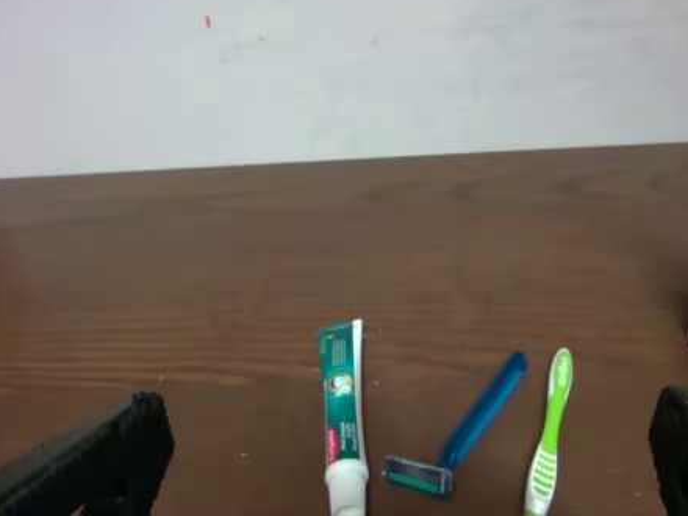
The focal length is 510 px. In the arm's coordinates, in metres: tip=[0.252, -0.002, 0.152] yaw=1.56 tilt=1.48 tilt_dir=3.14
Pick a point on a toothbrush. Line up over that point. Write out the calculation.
Toothbrush: pixel (541, 483)
Going straight down, the gripper lands: below the picture
Gap right in the picture ≈ 0.065 m
Gap up in the picture ≈ 0.086 m
Picture right, in the arm's axes = (cos(yaw), sin(yaw)) = (cos(1.56), sin(1.56)) = (0.011, 1.000)
Picture up, in the arm's axes = (-sin(yaw), cos(yaw)) = (-1.000, 0.011)
Move = gap right × picture right + gap up × picture up = 0.065 × (0.011, 1.000) + 0.086 × (-1.000, 0.011) = (-0.085, 0.066) m
Goal = tip + move = (0.252, -0.002) + (-0.085, 0.066) = (0.167, 0.064) m
Length of the move = √((-0.085)² + 0.066²) = 0.108 m
Lined up before the move (within 0.02 m)? 0.108 ≥ 0.02, so no
